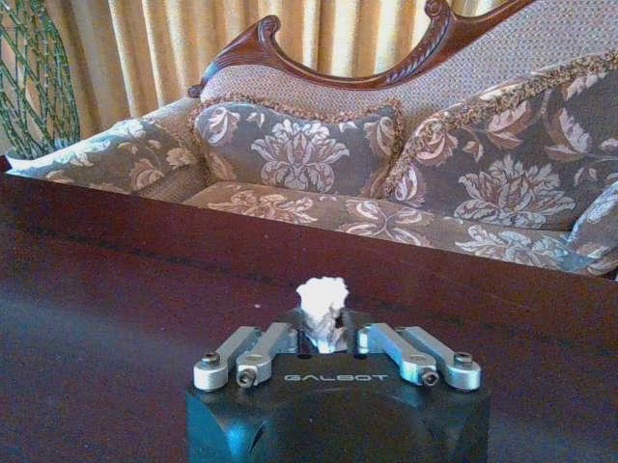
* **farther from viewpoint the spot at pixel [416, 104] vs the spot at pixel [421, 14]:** The spot at pixel [421, 14]
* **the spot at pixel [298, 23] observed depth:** 1.8 m
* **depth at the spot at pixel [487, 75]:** 1.2 m
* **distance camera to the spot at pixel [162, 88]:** 2.1 m
